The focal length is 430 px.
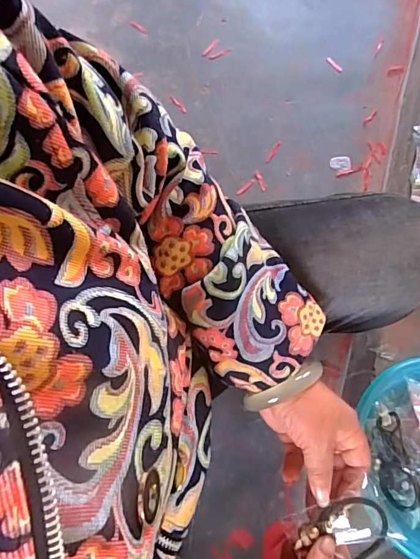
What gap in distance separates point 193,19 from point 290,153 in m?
0.464

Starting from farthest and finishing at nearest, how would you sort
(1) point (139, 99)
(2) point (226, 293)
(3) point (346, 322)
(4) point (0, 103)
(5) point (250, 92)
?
1. (5) point (250, 92)
2. (3) point (346, 322)
3. (2) point (226, 293)
4. (1) point (139, 99)
5. (4) point (0, 103)

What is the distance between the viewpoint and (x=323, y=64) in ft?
3.224

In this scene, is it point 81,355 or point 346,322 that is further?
point 346,322

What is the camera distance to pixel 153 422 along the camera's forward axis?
234 mm

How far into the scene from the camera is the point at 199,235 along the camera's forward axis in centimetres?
33.5

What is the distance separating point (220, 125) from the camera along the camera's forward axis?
0.961m

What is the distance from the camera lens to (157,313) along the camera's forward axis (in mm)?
253

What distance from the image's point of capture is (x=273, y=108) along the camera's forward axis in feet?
3.148

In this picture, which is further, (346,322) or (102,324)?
(346,322)

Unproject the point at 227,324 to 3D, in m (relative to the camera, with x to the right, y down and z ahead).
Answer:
(0.014, 0.034, 0.349)

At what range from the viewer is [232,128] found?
3.133 feet

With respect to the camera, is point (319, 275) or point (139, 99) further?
point (319, 275)

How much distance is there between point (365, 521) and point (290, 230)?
255 mm

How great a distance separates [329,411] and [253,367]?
0.073 metres

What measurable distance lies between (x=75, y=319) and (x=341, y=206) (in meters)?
0.294

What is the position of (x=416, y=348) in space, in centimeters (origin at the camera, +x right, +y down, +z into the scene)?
(29.8, 9.8, 62.1)

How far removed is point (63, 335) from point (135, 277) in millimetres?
66

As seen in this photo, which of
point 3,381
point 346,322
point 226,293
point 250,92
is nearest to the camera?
point 3,381

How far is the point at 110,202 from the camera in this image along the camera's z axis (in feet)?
0.772

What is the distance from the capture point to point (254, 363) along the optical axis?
361mm

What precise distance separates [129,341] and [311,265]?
0.223 m

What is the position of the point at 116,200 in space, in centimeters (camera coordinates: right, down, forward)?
(-5.1, -4.4, 23.8)
